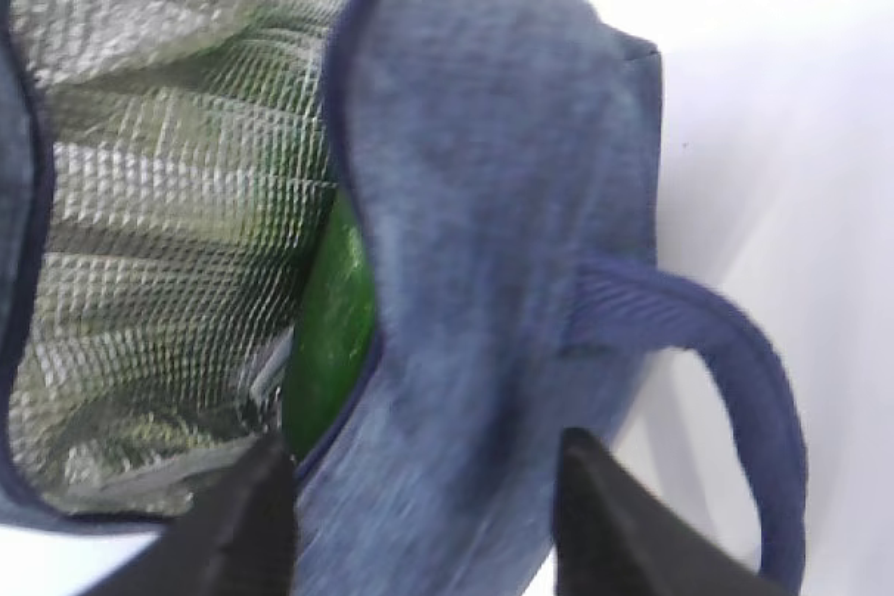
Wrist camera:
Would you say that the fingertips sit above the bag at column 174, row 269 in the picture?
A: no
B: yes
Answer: A
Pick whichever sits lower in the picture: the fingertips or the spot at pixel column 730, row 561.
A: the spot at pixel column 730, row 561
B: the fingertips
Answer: A
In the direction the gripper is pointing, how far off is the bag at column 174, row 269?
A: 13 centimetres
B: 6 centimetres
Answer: A
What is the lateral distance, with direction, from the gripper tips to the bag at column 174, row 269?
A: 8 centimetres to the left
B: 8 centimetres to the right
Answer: A
